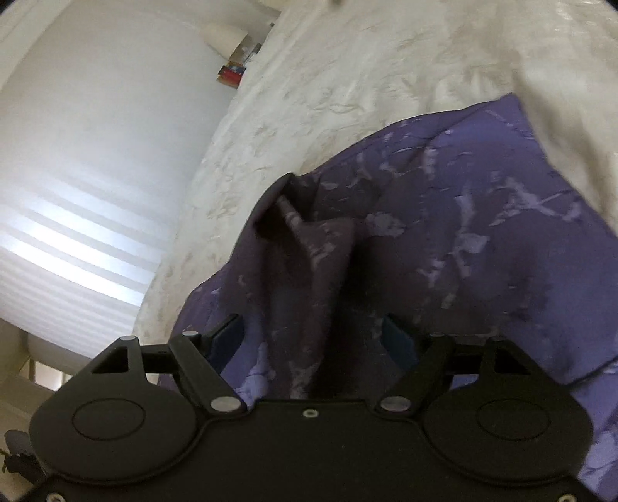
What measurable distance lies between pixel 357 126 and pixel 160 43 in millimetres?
1628

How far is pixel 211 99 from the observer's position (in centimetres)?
133.0

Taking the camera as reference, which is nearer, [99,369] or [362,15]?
[99,369]

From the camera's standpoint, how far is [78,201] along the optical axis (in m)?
1.017

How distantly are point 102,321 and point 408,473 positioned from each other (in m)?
1.724

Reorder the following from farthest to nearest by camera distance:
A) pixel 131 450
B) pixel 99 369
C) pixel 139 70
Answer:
pixel 139 70 → pixel 99 369 → pixel 131 450

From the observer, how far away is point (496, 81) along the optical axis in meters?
0.129

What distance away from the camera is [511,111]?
0.379 feet

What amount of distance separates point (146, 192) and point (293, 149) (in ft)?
4.032

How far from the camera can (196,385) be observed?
6.3 cm

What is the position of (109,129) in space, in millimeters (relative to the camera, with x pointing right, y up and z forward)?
(-1028, 626, 1053)

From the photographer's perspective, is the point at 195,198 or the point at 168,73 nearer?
the point at 195,198

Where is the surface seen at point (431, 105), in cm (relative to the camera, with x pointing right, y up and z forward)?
(8.4, 10.8, 17.3)

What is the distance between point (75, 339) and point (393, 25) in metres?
1.994

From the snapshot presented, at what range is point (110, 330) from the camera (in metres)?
1.283

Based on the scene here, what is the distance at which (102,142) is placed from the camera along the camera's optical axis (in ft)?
3.433

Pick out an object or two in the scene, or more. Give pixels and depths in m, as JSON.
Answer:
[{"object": "bed", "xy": [309, 96], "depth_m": 0.350}]

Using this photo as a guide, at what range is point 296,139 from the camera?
0.330 metres
